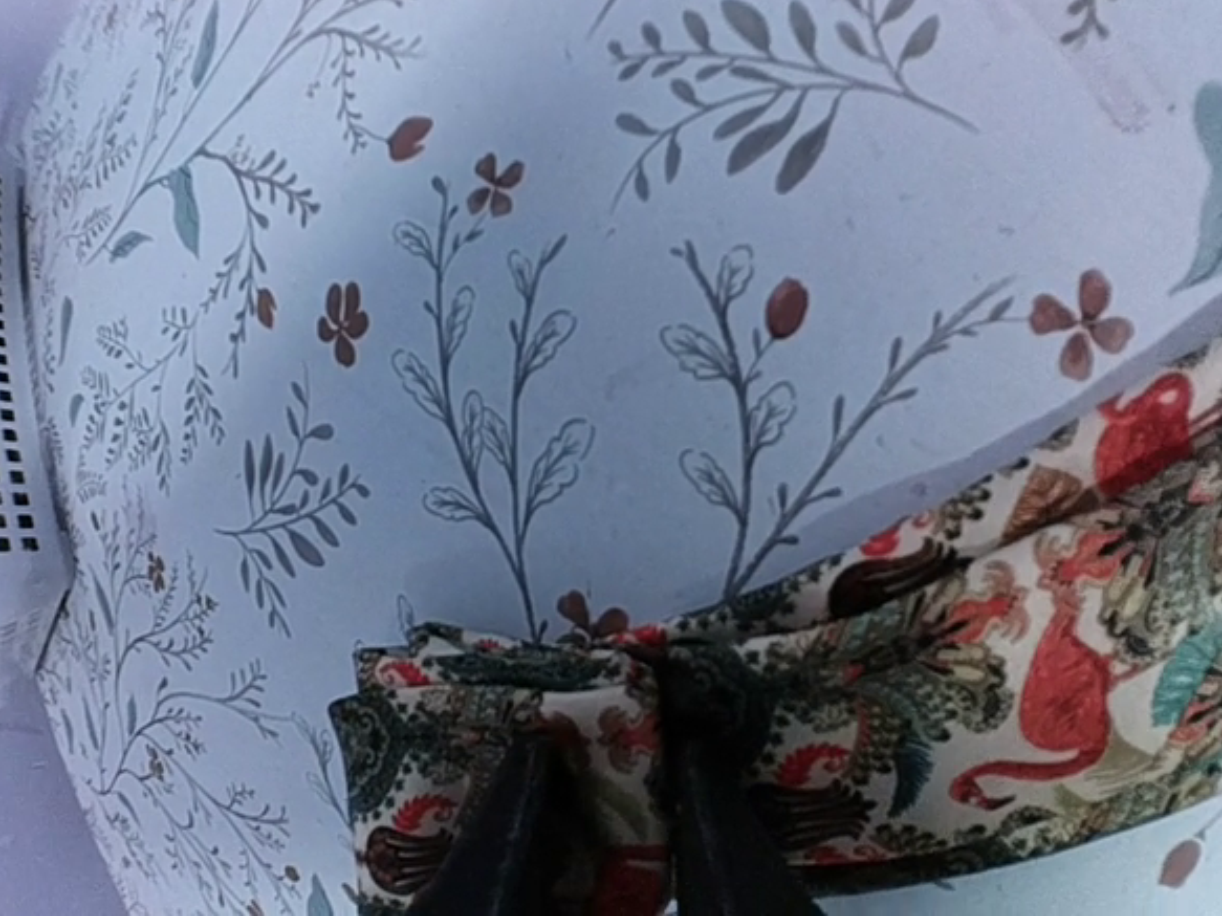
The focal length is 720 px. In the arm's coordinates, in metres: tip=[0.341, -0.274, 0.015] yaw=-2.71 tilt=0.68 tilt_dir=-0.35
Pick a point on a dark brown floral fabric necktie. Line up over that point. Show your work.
Dark brown floral fabric necktie: pixel (1044, 663)
Where the gripper would land: (650, 735)
Offset right in the picture ~ 0.055 m
Offset up in the picture ~ 0.022 m
Picture right, in the arm's axes = (cos(yaw), sin(yaw)) = (cos(-2.71), sin(-2.71)) = (-0.908, -0.418)
Picture up, in the arm's axes = (-sin(yaw), cos(yaw)) = (0.418, -0.908)
Move = offset right * picture right + offset up * picture up = 0.055 * (-0.908, -0.418) + 0.022 * (0.418, -0.908) = (-0.041, -0.043) m
New position = tip + move = (0.341, -0.274) + (-0.041, -0.043) = (0.300, -0.317) m
Distance to move = sqrt((-0.041)**2 + (-0.043)**2) = 0.059 m
Lined up before the move (within 0.02 m)? 0.059 >= 0.02, so no
